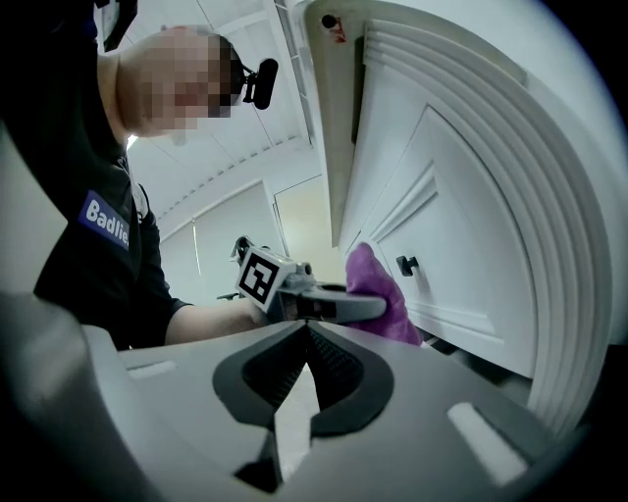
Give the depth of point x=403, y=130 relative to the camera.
roughly 10.5 cm

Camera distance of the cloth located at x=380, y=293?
roughly 16.2 cm

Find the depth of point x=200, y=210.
roughly 252.2 cm

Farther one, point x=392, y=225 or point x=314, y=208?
point x=314, y=208

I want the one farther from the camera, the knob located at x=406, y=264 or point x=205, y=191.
point x=205, y=191

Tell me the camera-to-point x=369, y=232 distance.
roughly 31.7 cm

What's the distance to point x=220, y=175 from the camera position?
roughly 244.4 cm

